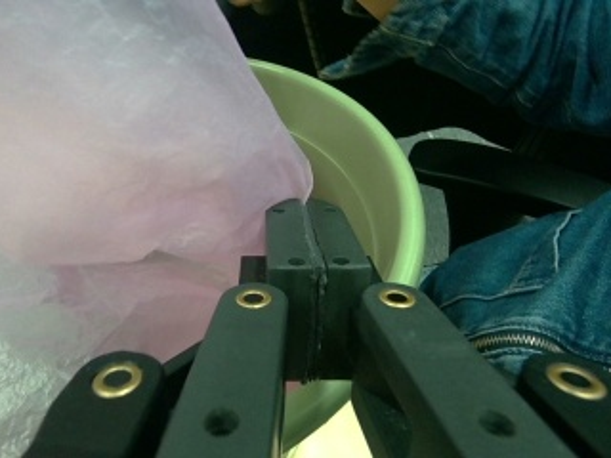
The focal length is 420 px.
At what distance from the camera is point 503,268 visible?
32.7 cm

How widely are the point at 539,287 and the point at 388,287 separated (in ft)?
0.782

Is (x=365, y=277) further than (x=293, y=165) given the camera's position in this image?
No

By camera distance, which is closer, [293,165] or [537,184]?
[293,165]

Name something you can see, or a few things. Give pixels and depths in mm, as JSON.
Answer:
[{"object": "bin", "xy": [359, 163], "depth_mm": 193}, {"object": "bag", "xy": [54, 144], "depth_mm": 156}]

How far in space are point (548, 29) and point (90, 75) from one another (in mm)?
331

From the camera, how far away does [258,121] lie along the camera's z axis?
150 mm

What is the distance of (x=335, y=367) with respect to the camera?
89 millimetres

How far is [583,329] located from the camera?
26.0 cm

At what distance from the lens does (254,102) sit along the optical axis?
0.151 meters

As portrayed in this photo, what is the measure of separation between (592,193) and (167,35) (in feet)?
1.588

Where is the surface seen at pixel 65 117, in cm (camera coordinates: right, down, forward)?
(-9.4, -4.4, 15.3)

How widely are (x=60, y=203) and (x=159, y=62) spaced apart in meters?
0.071

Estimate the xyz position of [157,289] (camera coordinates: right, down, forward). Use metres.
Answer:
(-0.065, 0.026, 0.177)

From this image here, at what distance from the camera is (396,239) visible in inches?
5.89

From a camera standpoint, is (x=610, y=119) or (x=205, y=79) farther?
(x=610, y=119)

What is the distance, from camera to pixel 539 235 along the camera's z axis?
0.338 m

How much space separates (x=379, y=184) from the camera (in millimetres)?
179
